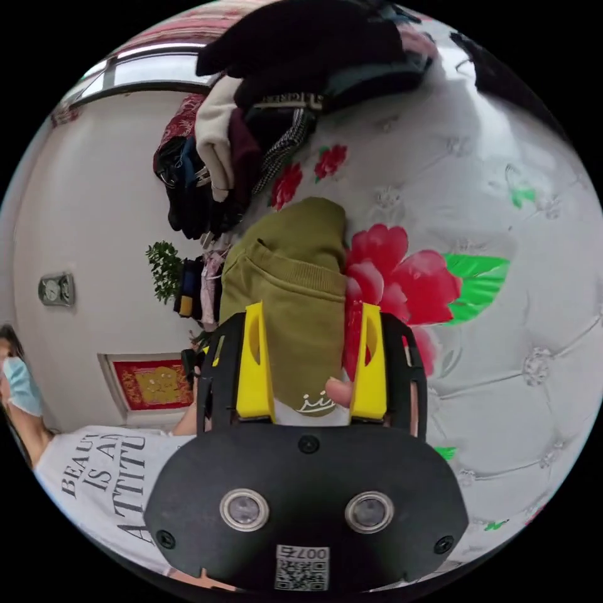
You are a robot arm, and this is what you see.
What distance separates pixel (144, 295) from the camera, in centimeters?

106.9 cm

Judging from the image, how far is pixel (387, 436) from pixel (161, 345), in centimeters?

179.5 cm

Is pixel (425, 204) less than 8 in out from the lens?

yes

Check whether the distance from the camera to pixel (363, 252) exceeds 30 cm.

no

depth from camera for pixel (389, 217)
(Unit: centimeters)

15.6 cm

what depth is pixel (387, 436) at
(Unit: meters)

0.044 m

